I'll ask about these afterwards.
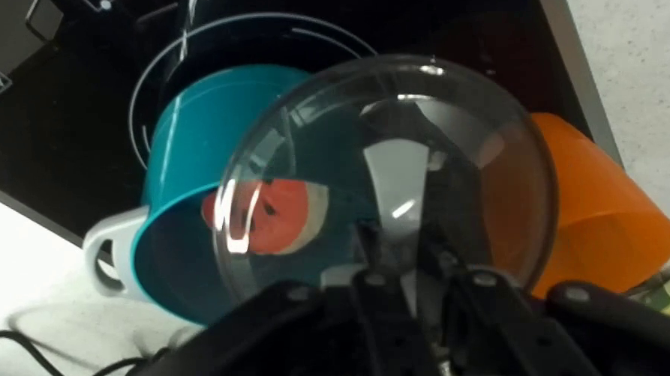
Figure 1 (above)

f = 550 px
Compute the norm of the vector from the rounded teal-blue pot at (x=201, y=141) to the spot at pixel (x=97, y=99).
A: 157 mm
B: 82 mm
B

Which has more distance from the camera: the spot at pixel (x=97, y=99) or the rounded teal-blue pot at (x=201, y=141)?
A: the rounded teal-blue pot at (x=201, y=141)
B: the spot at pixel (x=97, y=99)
B

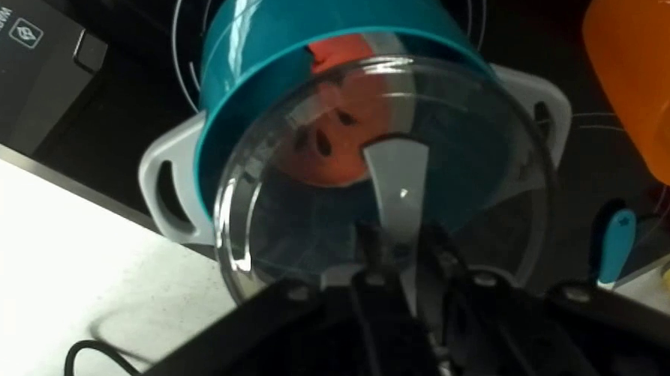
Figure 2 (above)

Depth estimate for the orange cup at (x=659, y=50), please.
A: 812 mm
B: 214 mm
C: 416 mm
B

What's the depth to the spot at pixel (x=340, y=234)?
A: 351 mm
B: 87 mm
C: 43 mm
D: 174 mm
D

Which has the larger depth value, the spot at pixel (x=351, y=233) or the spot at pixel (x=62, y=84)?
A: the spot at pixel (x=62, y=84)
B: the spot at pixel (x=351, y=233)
A

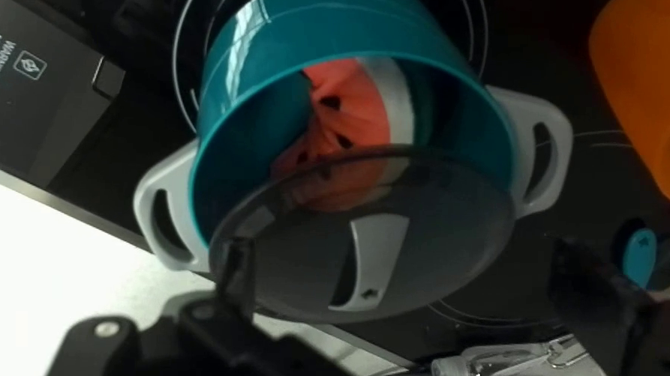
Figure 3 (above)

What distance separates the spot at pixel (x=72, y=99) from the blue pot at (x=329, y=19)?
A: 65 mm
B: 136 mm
B

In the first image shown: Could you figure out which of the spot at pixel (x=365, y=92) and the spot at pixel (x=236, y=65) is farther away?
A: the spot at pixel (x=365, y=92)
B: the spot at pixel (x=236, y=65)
B

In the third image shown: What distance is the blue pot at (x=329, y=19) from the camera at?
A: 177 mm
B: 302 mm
A

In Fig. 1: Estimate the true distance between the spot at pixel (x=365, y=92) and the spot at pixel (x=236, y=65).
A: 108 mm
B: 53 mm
A

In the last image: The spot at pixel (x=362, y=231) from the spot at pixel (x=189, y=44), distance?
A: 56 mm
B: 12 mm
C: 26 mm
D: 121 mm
D

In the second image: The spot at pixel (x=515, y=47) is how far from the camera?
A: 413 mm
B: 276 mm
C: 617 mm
B

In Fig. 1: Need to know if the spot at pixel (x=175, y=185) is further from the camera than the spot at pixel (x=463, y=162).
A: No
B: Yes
B

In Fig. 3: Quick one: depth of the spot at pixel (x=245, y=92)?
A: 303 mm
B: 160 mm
B

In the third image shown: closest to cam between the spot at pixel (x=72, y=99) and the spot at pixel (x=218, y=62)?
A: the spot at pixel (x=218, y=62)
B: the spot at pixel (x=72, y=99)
A

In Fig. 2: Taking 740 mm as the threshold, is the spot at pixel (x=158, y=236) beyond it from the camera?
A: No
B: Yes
A

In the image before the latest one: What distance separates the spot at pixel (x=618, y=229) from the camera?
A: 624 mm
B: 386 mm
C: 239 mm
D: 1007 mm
B

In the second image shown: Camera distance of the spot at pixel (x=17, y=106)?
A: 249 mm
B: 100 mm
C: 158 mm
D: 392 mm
A

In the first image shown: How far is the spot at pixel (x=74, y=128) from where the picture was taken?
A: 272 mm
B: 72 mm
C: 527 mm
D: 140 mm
A

